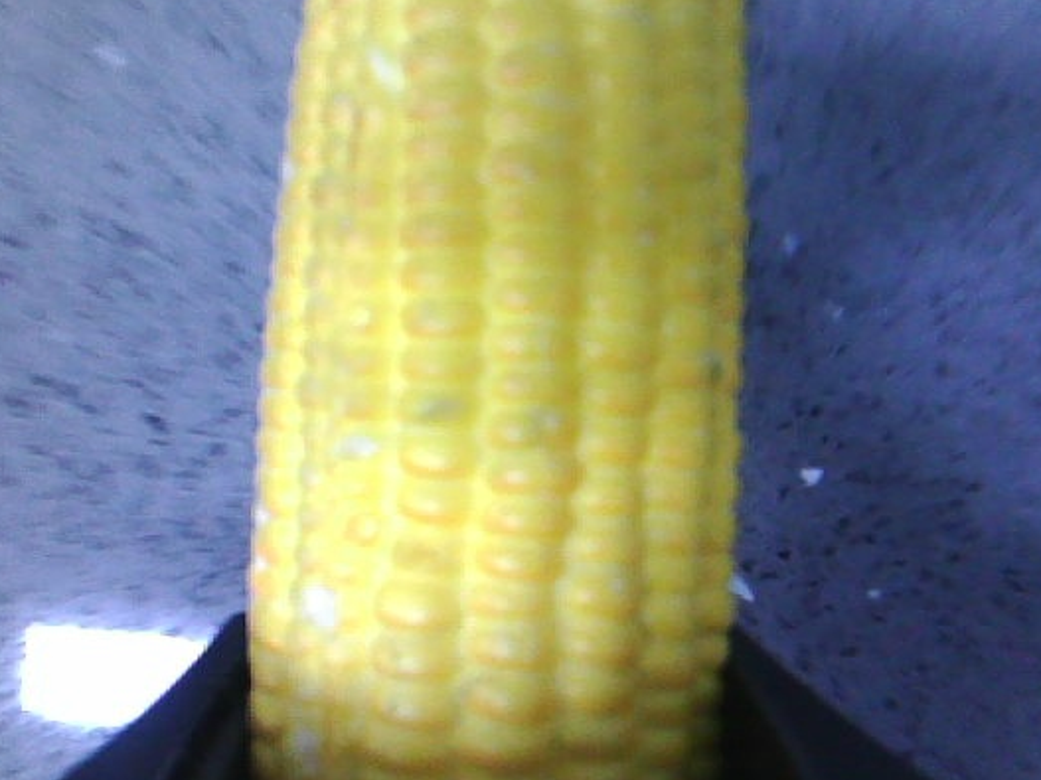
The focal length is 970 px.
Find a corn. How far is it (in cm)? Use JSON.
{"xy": [492, 559], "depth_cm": 8.0}
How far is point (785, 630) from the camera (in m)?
0.171
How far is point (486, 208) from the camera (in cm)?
8.0
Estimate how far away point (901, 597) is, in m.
0.169
